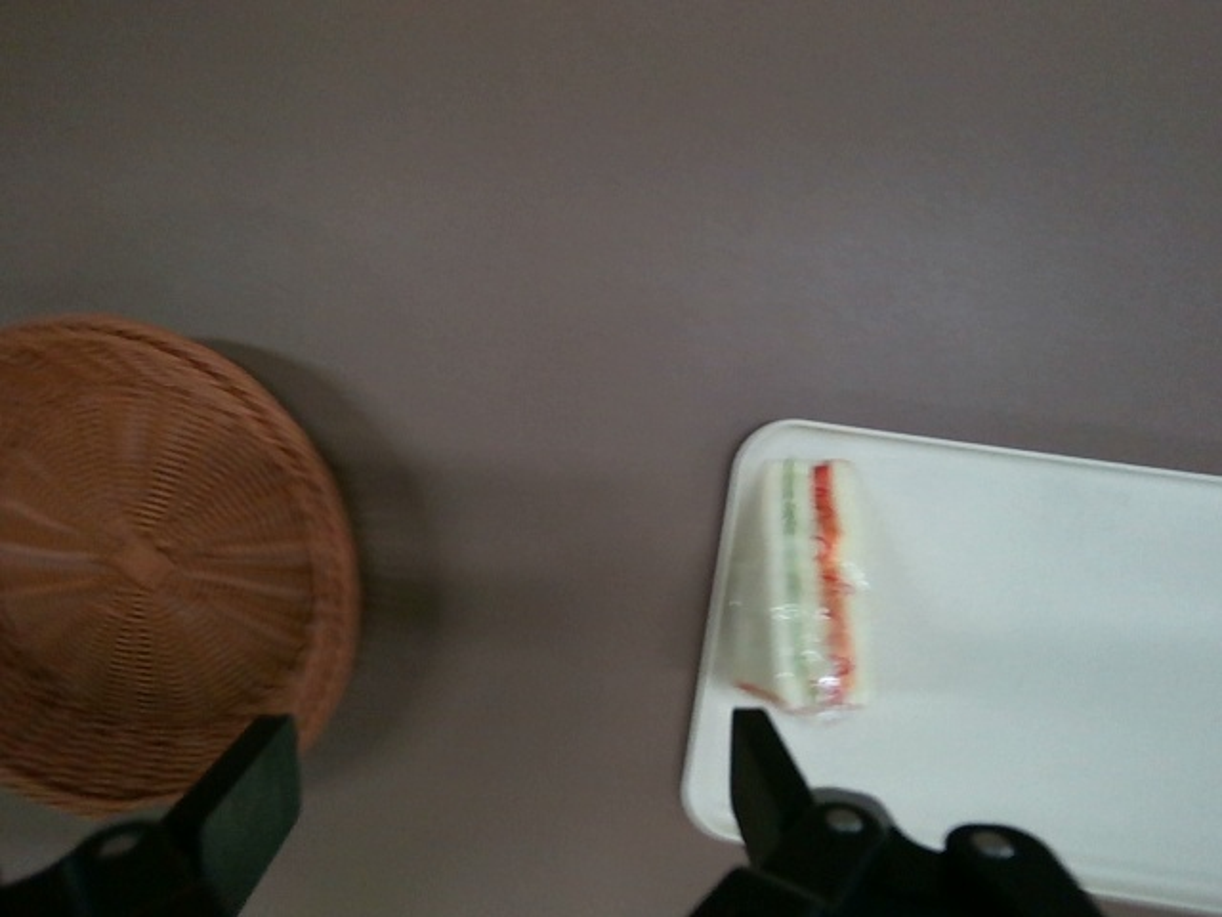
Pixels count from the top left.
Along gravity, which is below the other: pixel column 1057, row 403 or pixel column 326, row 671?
Pixel column 1057, row 403
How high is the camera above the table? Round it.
Approximately 17 in
